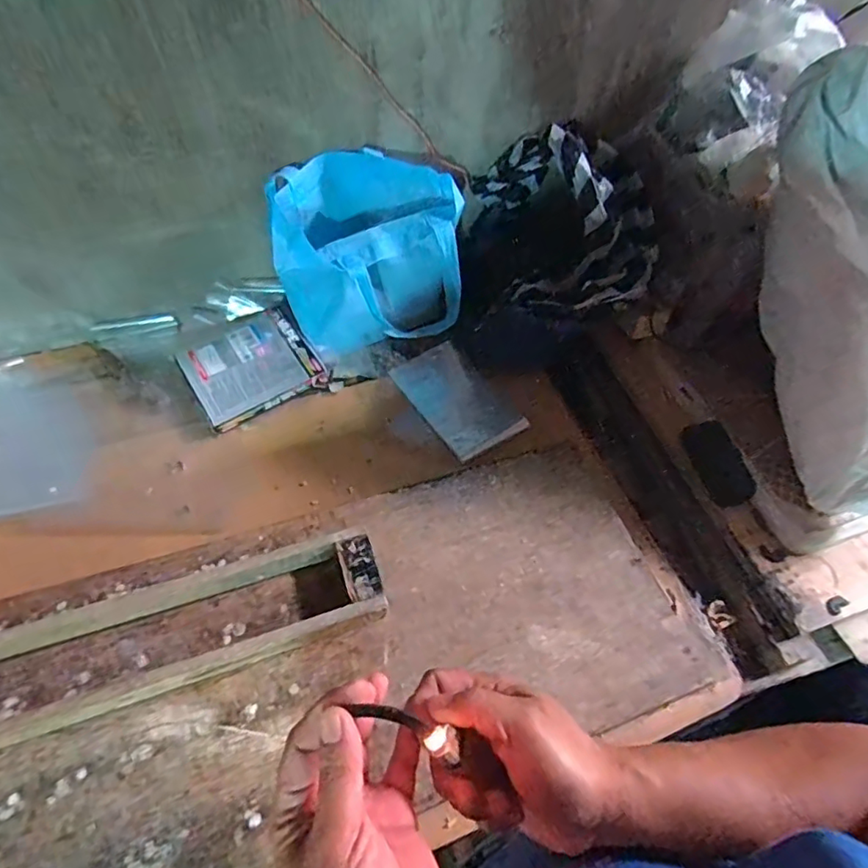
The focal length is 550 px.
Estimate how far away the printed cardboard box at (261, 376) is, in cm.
76.0
